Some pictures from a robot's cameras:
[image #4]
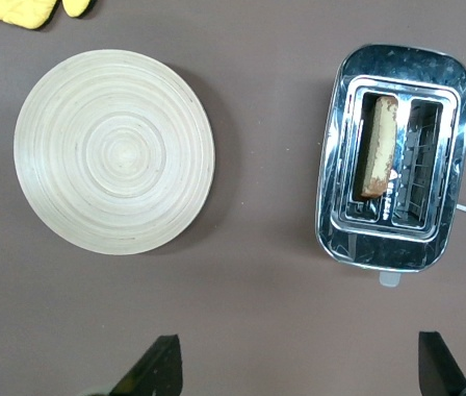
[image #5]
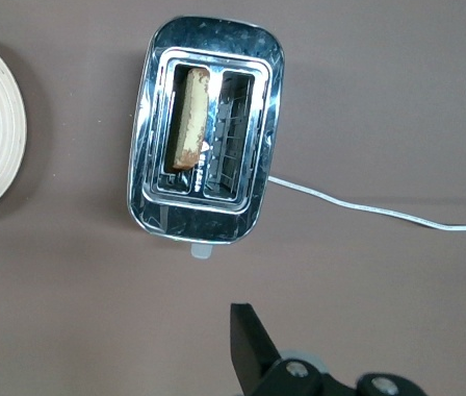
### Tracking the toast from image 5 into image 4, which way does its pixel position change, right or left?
Right.

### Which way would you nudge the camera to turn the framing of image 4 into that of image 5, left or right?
Right.

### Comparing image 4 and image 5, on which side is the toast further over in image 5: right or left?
Left.

